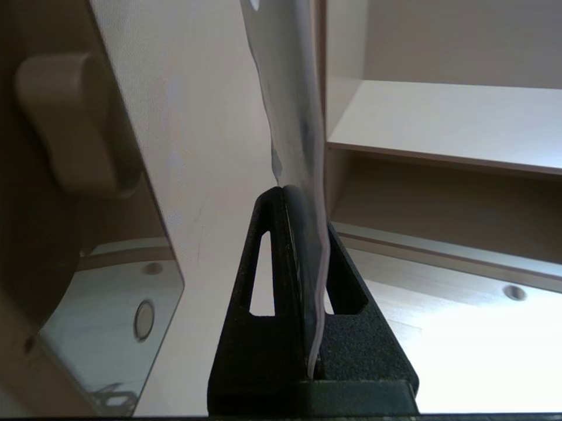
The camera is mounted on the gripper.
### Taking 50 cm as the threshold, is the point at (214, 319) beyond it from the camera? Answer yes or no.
No

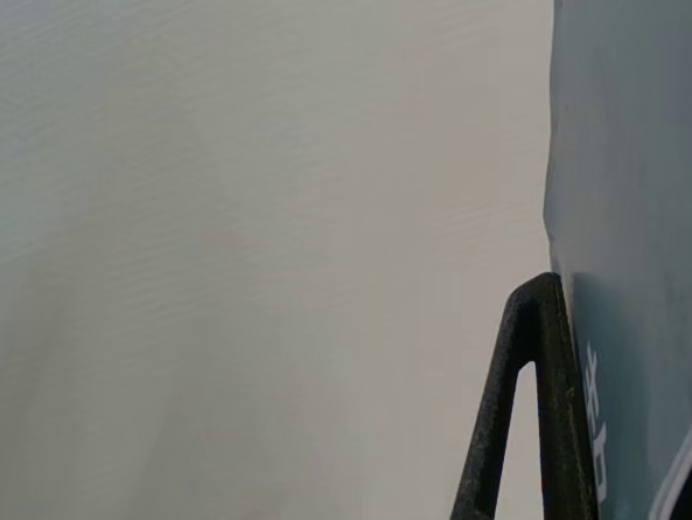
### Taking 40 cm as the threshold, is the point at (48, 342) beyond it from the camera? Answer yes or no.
No

